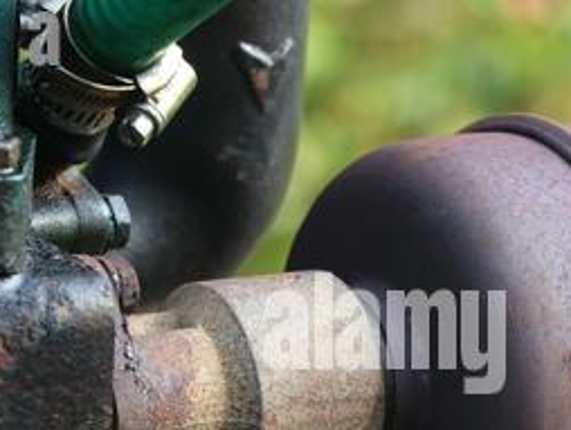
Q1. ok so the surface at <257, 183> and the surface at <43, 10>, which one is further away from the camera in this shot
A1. The surface at <257, 183>.

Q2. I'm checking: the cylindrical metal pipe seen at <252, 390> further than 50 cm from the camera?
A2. Yes.

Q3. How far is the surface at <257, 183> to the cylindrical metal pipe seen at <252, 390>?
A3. About 12.1 cm.

